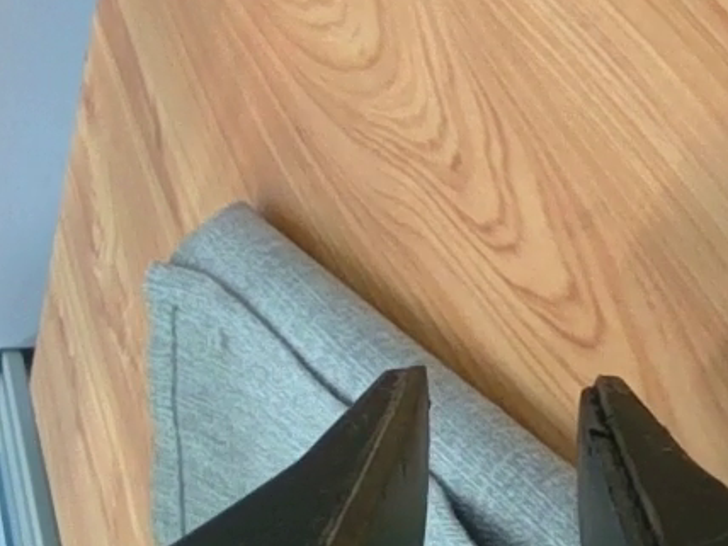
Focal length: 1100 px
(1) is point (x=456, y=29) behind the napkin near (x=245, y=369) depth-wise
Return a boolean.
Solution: false
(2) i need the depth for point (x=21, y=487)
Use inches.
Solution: I'd estimate 26.1 in.
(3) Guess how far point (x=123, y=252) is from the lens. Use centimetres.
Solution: Its depth is about 46.0 cm.
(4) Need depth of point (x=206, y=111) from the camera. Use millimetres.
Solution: 365 mm, roughly.
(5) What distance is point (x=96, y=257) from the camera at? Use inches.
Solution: It's about 19.7 in away.
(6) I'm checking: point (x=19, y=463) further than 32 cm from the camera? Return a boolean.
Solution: true
